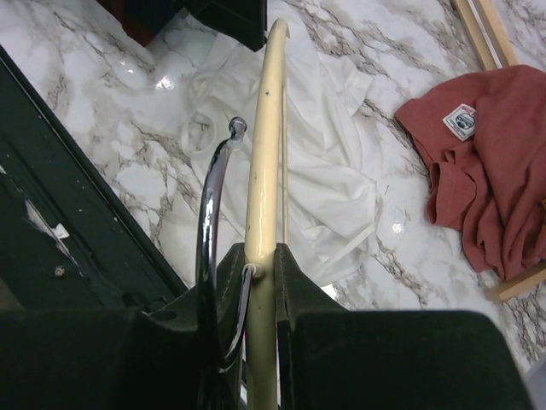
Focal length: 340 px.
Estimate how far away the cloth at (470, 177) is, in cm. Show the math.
True size ≈ 23.6 cm
Edge pixels: (470, 73), (470, 264)
Size in the image = 264 − 73 = 191 px
Distance from the camera = focal length × true size / size in the image = 340 × 23.6 / 191 = 42.0 cm
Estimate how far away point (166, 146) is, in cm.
37.5
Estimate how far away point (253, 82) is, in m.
0.38
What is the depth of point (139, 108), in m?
0.38
